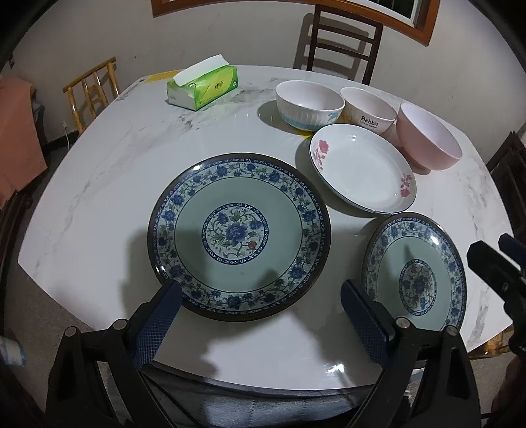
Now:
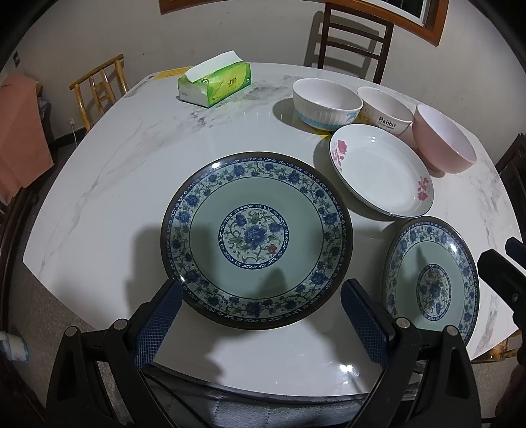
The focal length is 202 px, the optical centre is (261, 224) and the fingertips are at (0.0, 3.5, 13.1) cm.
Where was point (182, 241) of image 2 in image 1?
[167, 238]
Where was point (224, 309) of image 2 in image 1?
[206, 302]
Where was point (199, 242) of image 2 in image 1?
[184, 239]
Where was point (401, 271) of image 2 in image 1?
[383, 266]
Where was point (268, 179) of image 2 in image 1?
[250, 179]
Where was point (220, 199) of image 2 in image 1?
[204, 198]
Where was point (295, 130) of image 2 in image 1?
[277, 131]
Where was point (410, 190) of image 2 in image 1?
[393, 187]
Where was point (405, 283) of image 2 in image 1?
[388, 279]
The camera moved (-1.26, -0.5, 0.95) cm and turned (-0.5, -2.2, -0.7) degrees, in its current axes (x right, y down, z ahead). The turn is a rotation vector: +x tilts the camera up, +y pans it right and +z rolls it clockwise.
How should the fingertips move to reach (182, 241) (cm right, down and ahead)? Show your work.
Same point in image 1: (167, 238)
Lens distortion: small
Without the rotation = (167, 238) rotated by (0.5, 2.2, 0.7) degrees = (176, 235)
Shift in x = 176 - 182 = -6 px, too small to triangulate
Depth ~ 20.1 cm
Right of the camera ~ -8.4 cm
Down from the camera ~ 1.8 cm
From the fingertips = (right, down, depth) - fingertips = (-8.4, 1.8, 20.1) - (0.0, 3.5, 13.1) = (-8.4, -1.7, 7.0) cm
If I closed now, would that point be between the fingertips? no
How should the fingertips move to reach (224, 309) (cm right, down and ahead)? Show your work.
Same point in image 1: (206, 302)
Lens distortion: too large to triangulate
Depth ~ 16.6 cm
Right of the camera ~ -3.3 cm
Down from the camera ~ 7.6 cm
From the fingertips = (right, down, depth) - fingertips = (-3.3, 7.6, 16.6) - (0.0, 3.5, 13.1) = (-3.3, 4.1, 3.5) cm
If I closed now, would that point be between the fingertips? no
